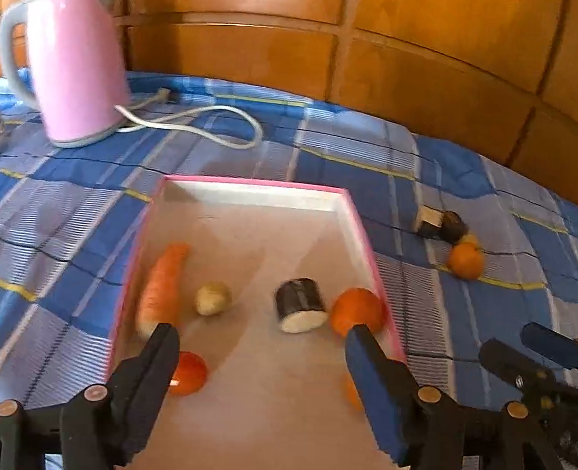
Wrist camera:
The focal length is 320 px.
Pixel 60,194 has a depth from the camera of 30.4 centimetres.
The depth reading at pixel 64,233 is 26.2 centimetres.
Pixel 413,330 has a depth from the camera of 25.0 centimetres.
